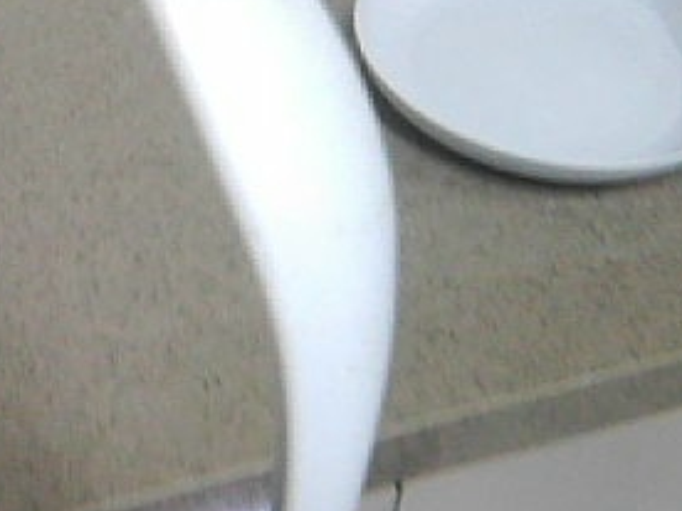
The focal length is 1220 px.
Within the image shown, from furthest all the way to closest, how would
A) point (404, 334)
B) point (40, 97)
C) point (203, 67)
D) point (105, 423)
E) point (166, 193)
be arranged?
point (40, 97) > point (166, 193) > point (404, 334) > point (105, 423) > point (203, 67)

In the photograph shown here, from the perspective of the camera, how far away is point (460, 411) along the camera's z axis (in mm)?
521

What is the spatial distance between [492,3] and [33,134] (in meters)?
0.28

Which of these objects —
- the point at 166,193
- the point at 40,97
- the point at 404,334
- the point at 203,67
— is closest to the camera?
the point at 203,67

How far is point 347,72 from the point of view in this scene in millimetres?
101

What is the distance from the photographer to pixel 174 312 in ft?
1.79

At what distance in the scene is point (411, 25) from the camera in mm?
702

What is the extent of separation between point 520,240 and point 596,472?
0.425 ft

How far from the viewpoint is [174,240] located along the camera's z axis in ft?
1.90

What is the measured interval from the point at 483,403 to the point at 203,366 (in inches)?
4.80

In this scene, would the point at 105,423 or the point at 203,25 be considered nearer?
the point at 203,25

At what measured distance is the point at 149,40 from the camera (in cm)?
69.6

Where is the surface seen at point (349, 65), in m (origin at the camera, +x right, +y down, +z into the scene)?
(0.001, -0.016, 0.102)

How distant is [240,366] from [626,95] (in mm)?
287

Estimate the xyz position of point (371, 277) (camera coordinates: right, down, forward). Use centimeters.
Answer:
(0.2, 0.2, 9.7)

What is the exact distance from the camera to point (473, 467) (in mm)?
577

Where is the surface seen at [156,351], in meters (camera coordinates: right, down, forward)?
(-0.081, 0.043, 0.529)

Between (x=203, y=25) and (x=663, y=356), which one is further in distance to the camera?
(x=663, y=356)

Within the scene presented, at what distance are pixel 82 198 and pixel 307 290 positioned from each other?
51.8cm

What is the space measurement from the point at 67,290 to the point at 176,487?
12.0 cm

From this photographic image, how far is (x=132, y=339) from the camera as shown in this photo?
532 millimetres

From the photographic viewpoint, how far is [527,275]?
0.58 m

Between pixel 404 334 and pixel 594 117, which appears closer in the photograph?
pixel 404 334
